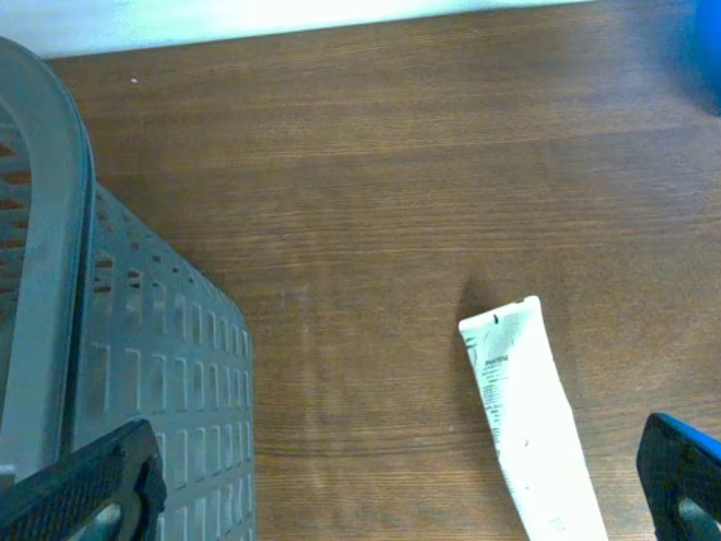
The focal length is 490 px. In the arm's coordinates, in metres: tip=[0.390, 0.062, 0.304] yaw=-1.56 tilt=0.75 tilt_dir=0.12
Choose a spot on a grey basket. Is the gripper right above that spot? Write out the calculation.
Grey basket: pixel (72, 313)
Where the gripper would land: (440, 421)
Gap right in the picture ≈ -0.104 m
Gap up in the picture ≈ 0.033 m
Picture right, in the arm's axes = (cos(yaw), sin(yaw)) = (cos(-1.56), sin(-1.56)) = (0.011, -1.000)
Picture up, in the arm's axes = (-sin(yaw), cos(yaw)) = (1.000, 0.011)
Move = gap right · picture right + gap up · picture up = -0.104 · (0.011, -1.000) + 0.033 · (1.000, 0.011) = (0.032, 0.104) m
Goal = tip + move = (0.390, 0.062) + (0.032, 0.104) = (0.422, 0.166) m
Distance to move = √(0.032² + 0.104²) = 0.109 m
Lined up (within 0.02 m)? 0.109 ≥ 0.02, so no
